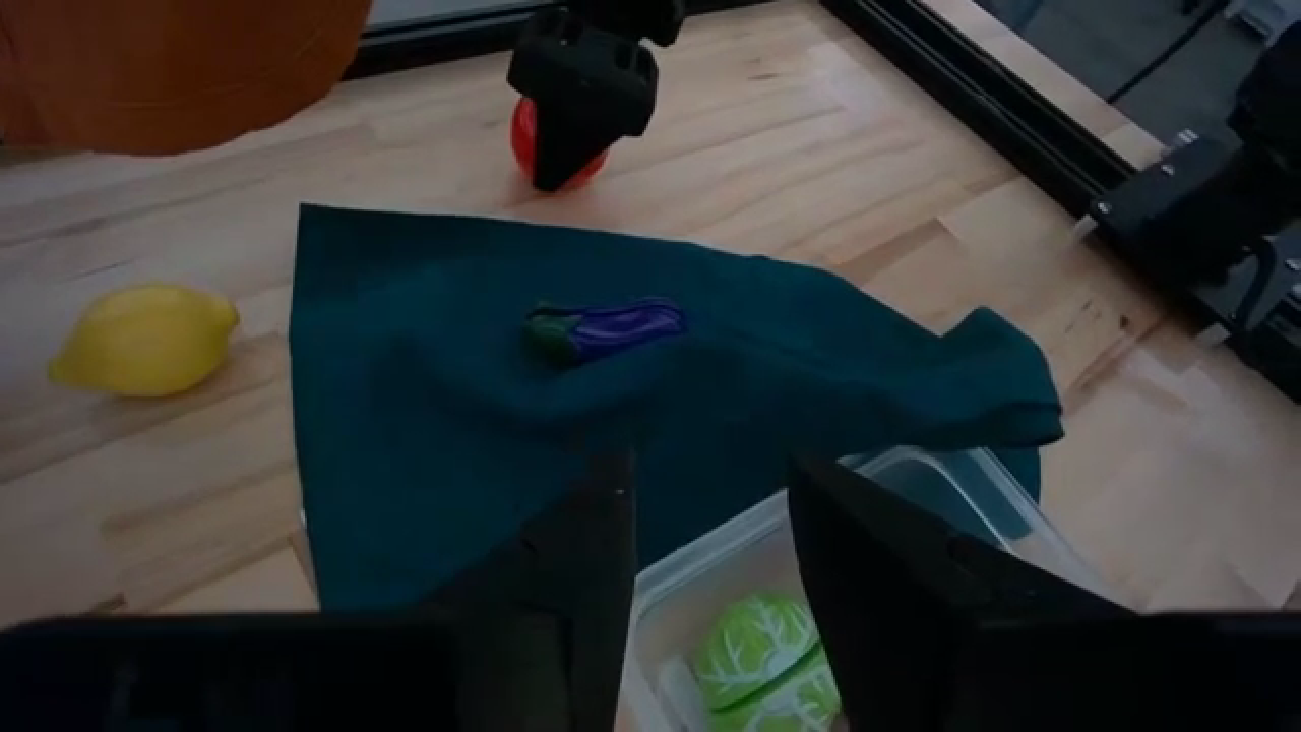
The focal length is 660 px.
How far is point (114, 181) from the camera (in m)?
0.314
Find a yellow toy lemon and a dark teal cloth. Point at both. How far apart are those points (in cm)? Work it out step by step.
Yellow toy lemon: at (151, 334), depth ≈ 24.2 cm
Dark teal cloth: at (440, 417), depth ≈ 27.6 cm
Gap in the image plane ≈ 10.3 cm
Depth gap = 27.6 - 24.2 = 3.4 cm
Total distance = sqrt(gap in the image plane^2 + depth gap^2) = sqrt(10.3^2 + 3.4^2) = 10.8 cm
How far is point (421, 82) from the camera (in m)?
0.405
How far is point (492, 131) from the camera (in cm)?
39.4
